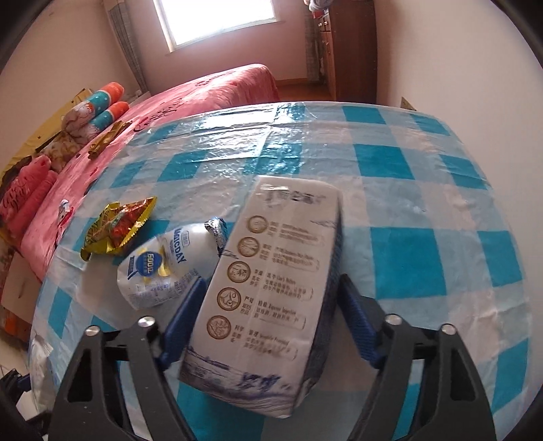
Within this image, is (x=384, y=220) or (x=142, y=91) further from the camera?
(x=142, y=91)

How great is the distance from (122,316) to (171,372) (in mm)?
67

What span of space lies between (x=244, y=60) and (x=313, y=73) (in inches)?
32.88

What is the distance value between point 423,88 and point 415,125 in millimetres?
671

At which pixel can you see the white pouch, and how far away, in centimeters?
[163,265], 12.7 centimeters

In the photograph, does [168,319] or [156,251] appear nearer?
[168,319]

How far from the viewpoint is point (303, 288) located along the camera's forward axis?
3.44 inches

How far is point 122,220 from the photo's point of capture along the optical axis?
0.15 m

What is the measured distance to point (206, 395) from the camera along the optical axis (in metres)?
0.09

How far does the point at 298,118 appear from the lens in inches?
10.13

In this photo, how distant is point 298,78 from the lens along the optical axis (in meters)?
2.04

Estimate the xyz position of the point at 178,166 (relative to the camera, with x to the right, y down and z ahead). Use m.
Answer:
(-0.118, -0.072, 0.233)

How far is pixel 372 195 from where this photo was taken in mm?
160

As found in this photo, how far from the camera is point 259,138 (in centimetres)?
23.7

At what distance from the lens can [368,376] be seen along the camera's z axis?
0.09 meters

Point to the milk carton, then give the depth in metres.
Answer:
(272, 288), 0.088 metres

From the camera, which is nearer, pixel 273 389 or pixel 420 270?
pixel 273 389

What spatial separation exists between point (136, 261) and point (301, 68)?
2619 mm

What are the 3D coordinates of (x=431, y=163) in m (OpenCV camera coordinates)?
(0.175, -0.068, 0.175)
